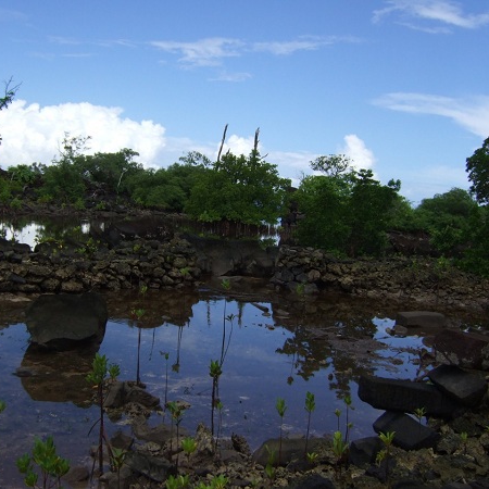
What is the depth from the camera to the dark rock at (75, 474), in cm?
630.5
